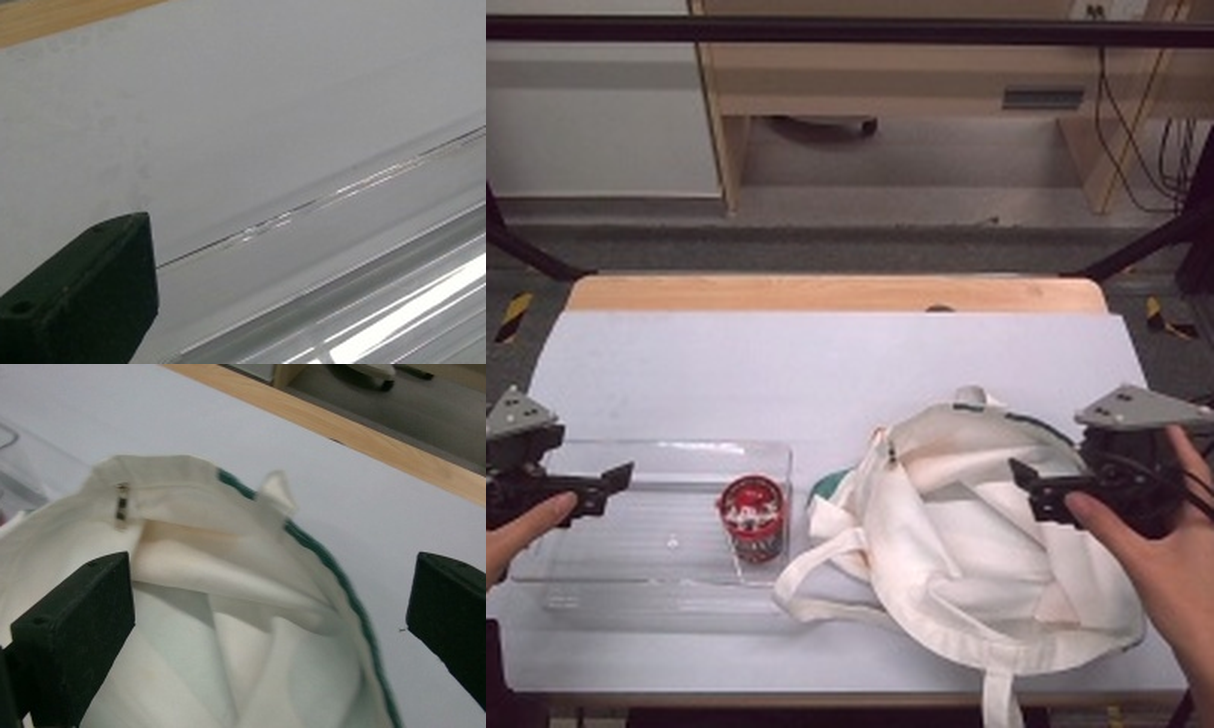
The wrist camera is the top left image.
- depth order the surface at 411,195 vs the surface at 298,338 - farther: The surface at 411,195.
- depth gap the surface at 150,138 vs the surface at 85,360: 218 mm.
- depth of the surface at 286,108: 295 mm.
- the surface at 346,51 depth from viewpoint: 323 mm.
